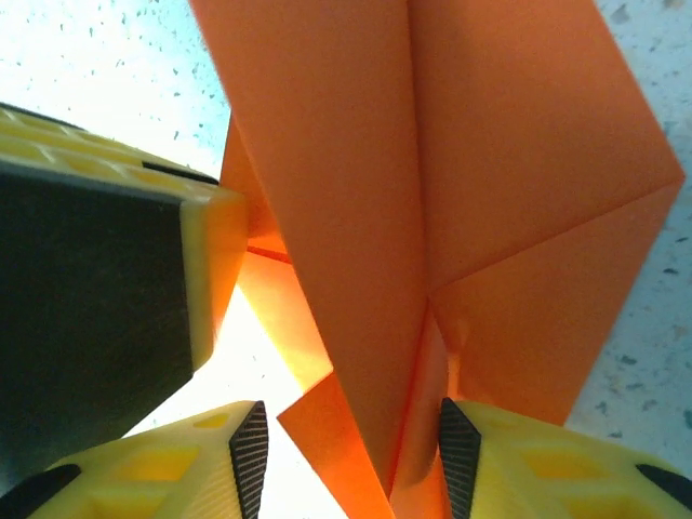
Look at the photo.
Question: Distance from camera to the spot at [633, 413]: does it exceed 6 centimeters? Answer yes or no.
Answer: yes

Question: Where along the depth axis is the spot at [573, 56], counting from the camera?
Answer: around 8.1 centimeters

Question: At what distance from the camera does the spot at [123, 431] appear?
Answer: around 7.5 centimeters

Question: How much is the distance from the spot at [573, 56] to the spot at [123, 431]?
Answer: around 10.9 centimeters

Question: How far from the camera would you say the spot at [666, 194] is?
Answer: around 7.6 centimeters

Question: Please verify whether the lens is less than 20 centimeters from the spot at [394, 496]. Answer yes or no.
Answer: yes

